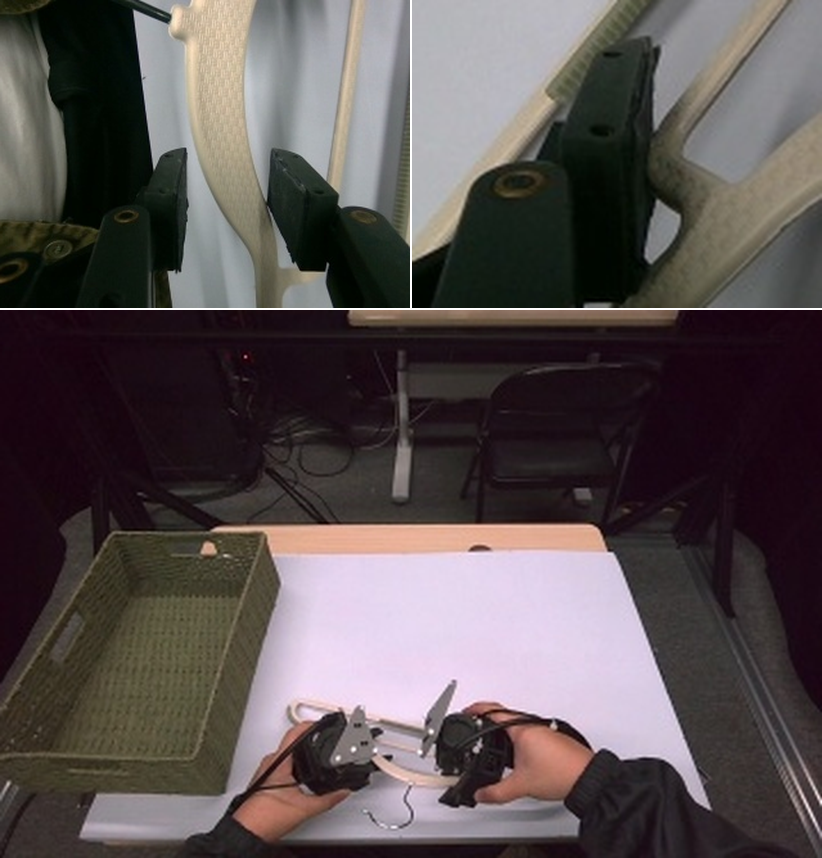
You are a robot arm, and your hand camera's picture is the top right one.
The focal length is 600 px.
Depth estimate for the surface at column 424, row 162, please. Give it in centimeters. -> The depth of the surface at column 424, row 162 is 16.1 centimeters.
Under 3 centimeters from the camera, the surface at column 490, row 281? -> No
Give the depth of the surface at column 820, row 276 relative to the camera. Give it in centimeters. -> The estimated depth of the surface at column 820, row 276 from the camera is 12.0 centimeters.
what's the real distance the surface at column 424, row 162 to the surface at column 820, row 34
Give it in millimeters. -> The surface at column 820, row 34 lies at a distance from the surface at column 424, row 162 of about 103 millimeters.
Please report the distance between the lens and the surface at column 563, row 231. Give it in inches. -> The surface at column 563, row 231 lies at roughly 2.7 inches from the camera.
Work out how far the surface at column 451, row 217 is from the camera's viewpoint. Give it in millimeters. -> Measured from the camera, the surface at column 451, row 217 is 144 millimeters away.
